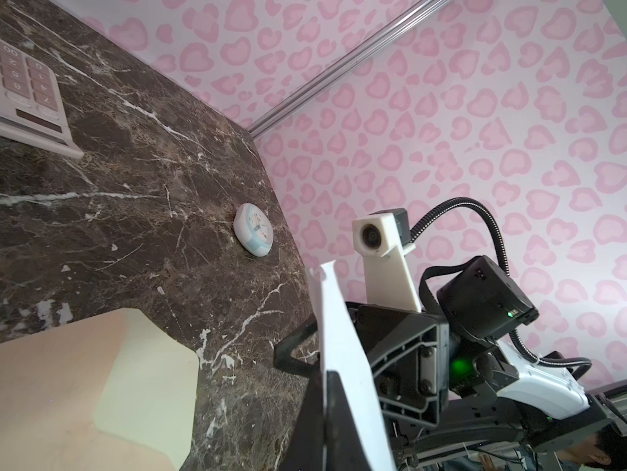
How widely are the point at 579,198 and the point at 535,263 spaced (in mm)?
176

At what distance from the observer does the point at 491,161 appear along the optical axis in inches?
26.84

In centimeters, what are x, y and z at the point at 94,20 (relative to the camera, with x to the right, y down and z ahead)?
(-35.2, -32.4, 43.5)

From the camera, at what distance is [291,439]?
6.4cm

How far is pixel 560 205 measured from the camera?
636 mm

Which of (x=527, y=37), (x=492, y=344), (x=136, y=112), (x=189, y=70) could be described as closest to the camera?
(x=492, y=344)

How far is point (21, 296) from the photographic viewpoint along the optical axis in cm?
22.3

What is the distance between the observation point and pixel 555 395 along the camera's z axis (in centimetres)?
31.8

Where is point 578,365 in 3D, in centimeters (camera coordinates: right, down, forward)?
(36.3, 16.6, 34.8)

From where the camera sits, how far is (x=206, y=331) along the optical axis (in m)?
0.368

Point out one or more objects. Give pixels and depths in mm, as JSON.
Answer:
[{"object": "sheet", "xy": [342, 347], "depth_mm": 105}, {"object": "peach envelope", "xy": [38, 387], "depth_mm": 205}]

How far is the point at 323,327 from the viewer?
10.3 centimetres

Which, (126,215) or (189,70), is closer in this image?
(126,215)

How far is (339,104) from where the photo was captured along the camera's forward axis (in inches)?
31.67

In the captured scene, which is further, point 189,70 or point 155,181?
point 189,70

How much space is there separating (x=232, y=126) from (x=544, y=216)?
2.794ft

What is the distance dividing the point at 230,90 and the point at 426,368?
2.425ft

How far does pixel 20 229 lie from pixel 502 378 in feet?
1.577
